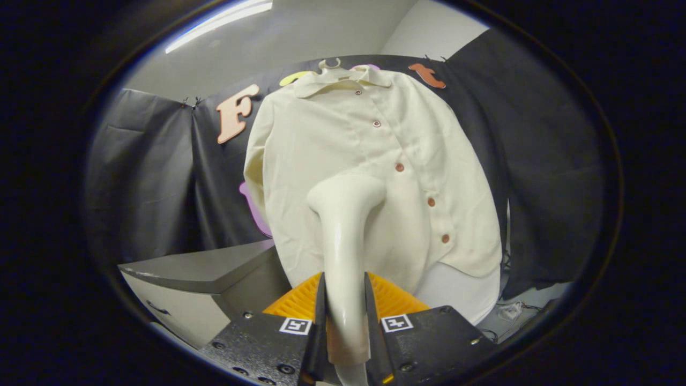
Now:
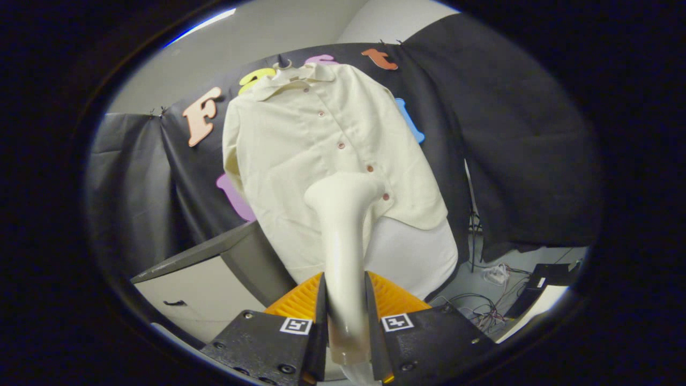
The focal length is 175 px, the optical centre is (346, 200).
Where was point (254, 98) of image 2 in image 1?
[294, 94]
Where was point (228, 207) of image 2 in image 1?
[247, 216]
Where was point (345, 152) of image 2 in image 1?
[404, 176]
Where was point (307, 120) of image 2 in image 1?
[358, 129]
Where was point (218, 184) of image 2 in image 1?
[241, 189]
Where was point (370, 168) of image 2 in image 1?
[431, 201]
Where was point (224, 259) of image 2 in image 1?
[218, 299]
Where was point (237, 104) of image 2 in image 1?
[273, 99]
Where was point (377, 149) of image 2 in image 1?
[441, 177]
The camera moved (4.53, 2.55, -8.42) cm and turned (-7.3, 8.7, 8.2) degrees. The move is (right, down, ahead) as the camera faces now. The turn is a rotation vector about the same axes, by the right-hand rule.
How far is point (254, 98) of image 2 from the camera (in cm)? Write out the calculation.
Same point in image 1: (294, 94)
Lens distortion: too large to triangulate
Estimated depth ≈ 32.5 cm
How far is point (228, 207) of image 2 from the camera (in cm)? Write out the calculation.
Same point in image 1: (247, 216)
Lens distortion: too large to triangulate
Estimated depth ≈ 68.2 cm
